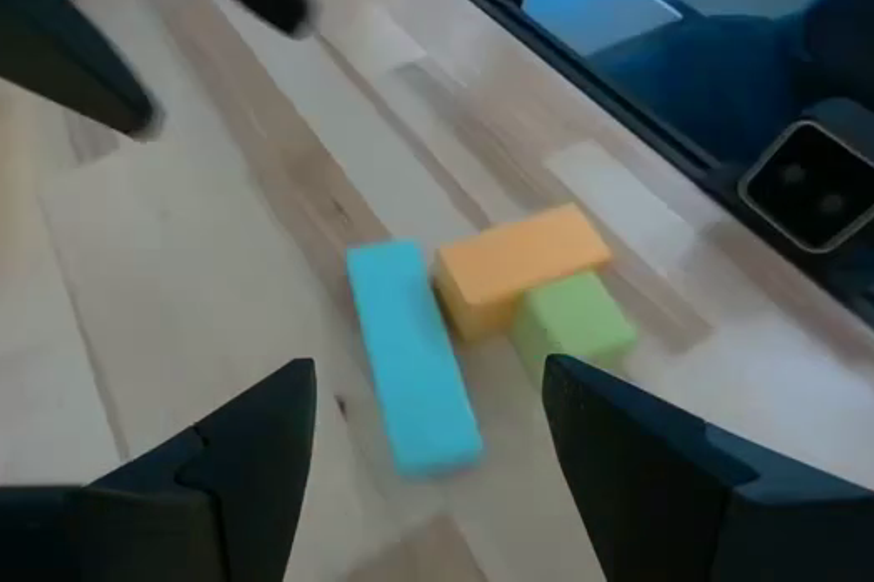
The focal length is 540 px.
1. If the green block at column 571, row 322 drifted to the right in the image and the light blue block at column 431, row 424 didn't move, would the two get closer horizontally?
no
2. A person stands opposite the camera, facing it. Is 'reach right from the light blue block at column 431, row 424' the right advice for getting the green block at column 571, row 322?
no
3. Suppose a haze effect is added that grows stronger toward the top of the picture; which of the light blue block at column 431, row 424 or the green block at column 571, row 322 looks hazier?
the green block
